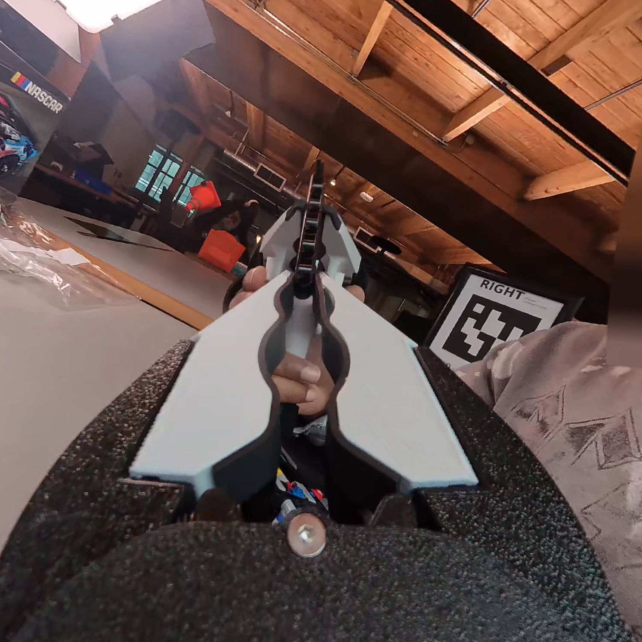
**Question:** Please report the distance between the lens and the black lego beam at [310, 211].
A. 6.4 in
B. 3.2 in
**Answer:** A. 6.4 in

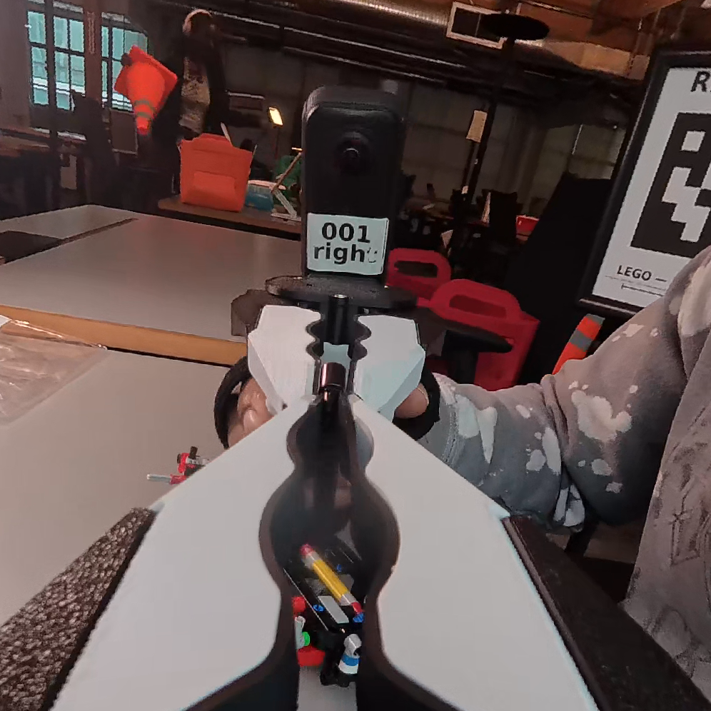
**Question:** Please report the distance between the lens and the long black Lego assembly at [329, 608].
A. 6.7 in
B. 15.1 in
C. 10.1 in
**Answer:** C. 10.1 in

